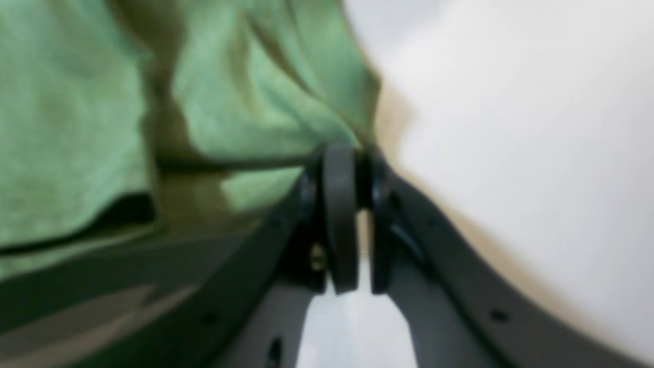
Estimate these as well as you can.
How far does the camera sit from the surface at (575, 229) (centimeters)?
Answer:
15.7 centimeters
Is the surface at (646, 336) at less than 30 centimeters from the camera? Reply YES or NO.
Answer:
YES
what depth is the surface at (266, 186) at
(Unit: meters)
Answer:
0.138 meters
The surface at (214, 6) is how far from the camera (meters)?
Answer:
0.149 meters
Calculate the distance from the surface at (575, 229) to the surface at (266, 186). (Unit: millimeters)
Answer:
146 millimeters
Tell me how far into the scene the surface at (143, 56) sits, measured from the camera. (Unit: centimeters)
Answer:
14.8 centimeters
